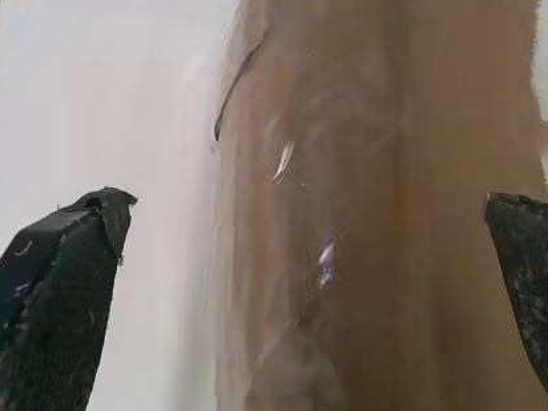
Operator: Between the surface at (135, 83) and the surface at (35, 333), which is further from where the shot was taken?
Robot: surface at (135, 83)
Operator: Along the camera's optical axis, how much farther is the surface at (503, 204) than the surface at (32, 258)? I need it in centimeters.
Robot: 2.5
Operator: How distant is the surface at (135, 83) from the surface at (503, 204)? I need it in centimeters.
Robot: 21.1
Operator: Depth estimate for the surface at (196, 377), please. I need it in centimeters.
Robot: 20.9
Operator: Give me the depth of the surface at (536, 116). I need it in centimeters.
Robot: 18.9
Operator: So how far away from us is the surface at (39, 240) in this picture? I need it in centimeters.
Robot: 7.5
